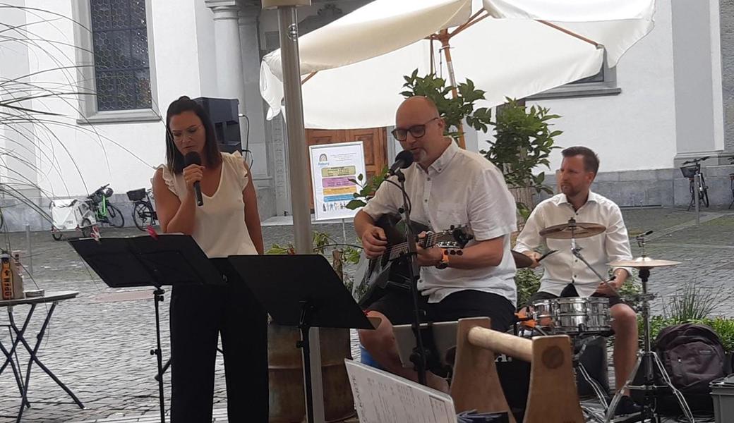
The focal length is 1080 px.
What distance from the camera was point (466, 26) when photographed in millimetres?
8578

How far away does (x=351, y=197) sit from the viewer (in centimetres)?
1287

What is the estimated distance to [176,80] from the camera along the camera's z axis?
2328cm

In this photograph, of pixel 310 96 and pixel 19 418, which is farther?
pixel 310 96

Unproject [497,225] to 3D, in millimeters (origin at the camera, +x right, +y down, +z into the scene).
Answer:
(643, 68, 5281)

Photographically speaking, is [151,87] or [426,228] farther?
[151,87]

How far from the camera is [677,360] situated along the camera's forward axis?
6.20m

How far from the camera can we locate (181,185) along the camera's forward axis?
5090mm

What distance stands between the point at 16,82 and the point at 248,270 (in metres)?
1.28

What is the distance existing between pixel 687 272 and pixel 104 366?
629cm

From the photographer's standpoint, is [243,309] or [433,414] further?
[243,309]

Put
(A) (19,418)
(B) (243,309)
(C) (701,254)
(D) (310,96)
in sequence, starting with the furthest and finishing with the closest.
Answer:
(C) (701,254), (D) (310,96), (A) (19,418), (B) (243,309)

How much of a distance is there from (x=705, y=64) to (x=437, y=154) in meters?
16.8

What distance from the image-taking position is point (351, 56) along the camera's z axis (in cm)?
728

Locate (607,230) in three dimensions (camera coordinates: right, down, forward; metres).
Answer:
(1.46, 0.12, 6.52)

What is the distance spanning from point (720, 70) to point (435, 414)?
66.7 feet

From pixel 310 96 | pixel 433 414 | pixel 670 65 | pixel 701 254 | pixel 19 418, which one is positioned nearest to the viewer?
pixel 433 414

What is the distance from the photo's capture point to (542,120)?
8047 mm

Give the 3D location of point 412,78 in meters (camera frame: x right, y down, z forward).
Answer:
(0.33, -0.95, 7.71)

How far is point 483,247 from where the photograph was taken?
5.23 metres

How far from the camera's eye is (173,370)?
5.04 m

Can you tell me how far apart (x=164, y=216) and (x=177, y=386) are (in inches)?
31.7

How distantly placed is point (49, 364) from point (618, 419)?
508 cm
